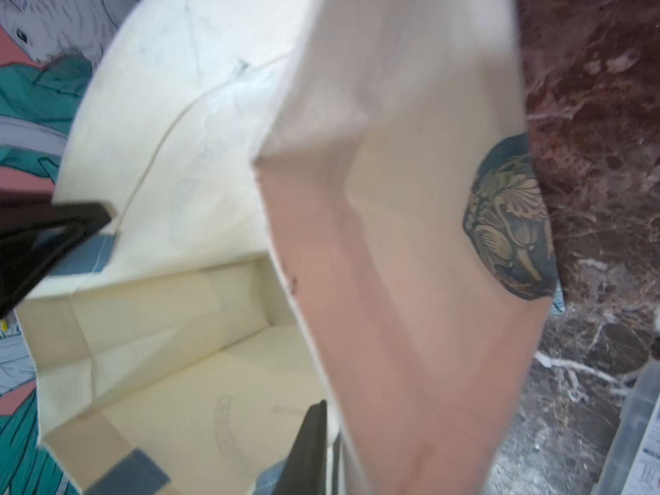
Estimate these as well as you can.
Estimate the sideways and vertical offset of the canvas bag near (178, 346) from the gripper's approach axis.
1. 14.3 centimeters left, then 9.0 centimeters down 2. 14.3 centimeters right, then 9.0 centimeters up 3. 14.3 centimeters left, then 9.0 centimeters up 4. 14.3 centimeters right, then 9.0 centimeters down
1.
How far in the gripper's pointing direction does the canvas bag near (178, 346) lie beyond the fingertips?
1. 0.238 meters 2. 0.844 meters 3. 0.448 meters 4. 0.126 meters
4.
